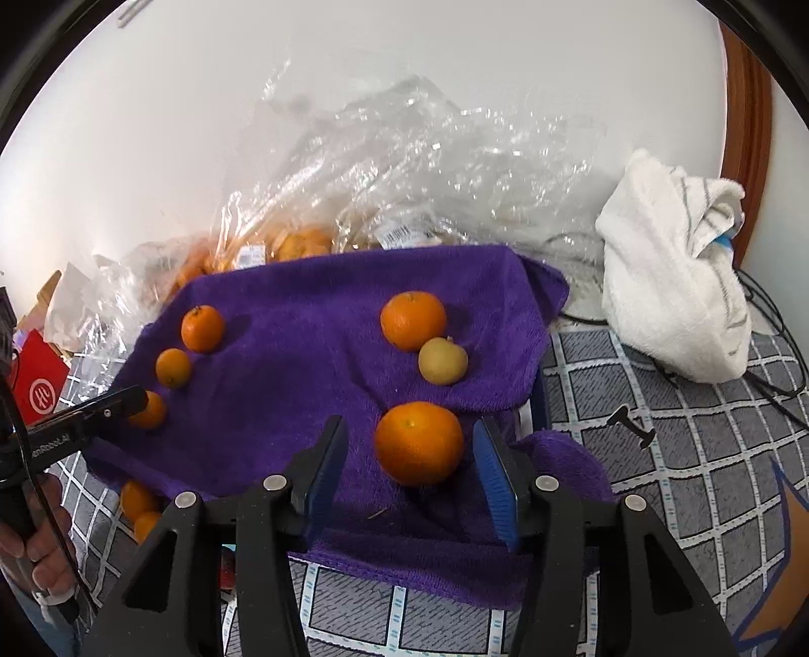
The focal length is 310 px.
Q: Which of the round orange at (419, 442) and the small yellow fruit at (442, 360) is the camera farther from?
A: I think the small yellow fruit.
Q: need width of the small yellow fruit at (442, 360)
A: About 2.8 cm across.
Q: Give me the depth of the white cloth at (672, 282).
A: Looks like 13.3 cm.
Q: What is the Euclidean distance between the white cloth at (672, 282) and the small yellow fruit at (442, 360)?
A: 14.8 cm
